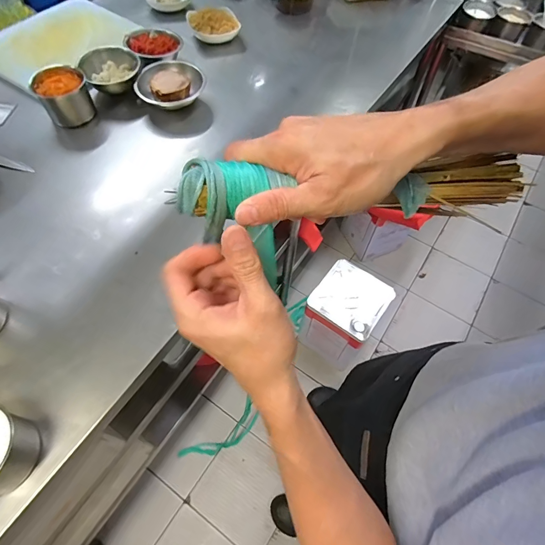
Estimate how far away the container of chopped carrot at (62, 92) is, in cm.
87.1
